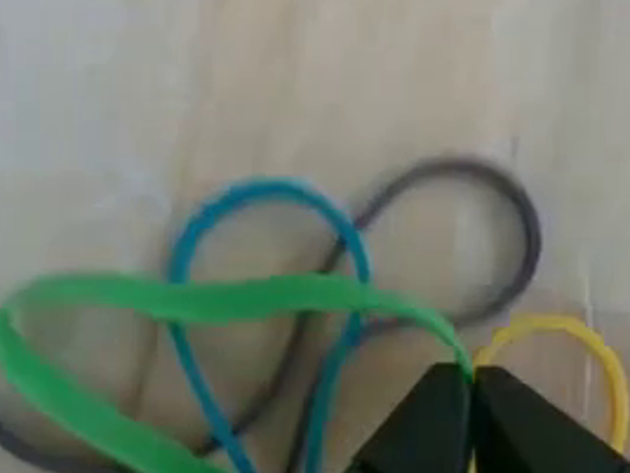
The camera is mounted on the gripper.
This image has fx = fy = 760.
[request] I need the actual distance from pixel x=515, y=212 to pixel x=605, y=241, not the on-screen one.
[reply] 0.6 inches
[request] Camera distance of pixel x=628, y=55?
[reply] 5.0 inches
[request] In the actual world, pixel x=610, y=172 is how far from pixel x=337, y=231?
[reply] 1.9 inches
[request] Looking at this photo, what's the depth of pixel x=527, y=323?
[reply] 4.8 inches
